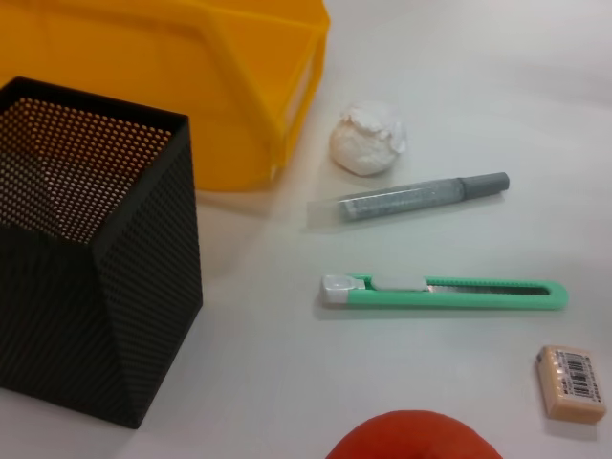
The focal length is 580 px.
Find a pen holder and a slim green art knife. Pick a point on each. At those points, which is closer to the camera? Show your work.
Pen holder: at (100, 281), depth ≈ 17.2 cm
Slim green art knife: at (354, 291), depth ≈ 28.2 cm
Depths: 17.2 < 28.2
Closer to the camera: pen holder
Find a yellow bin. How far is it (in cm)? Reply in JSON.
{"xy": [234, 64], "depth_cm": 26.7}
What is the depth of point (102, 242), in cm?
16.8
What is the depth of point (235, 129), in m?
0.298
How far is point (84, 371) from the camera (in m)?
0.212
